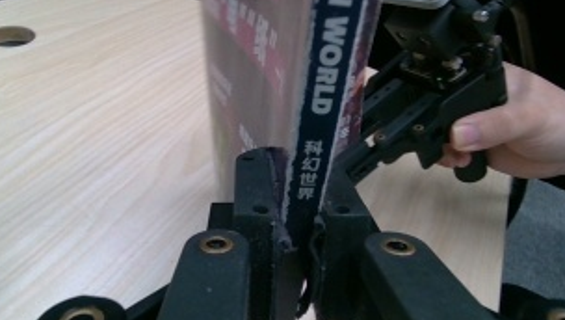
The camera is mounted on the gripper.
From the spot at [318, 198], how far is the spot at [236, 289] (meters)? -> approximately 0.026 meters
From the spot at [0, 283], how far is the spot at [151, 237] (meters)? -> approximately 0.091 meters
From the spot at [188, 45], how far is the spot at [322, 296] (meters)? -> approximately 0.440 meters
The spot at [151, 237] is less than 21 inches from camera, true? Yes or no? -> yes
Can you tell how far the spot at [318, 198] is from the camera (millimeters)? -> approximately 79 millimeters
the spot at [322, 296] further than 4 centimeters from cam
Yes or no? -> yes
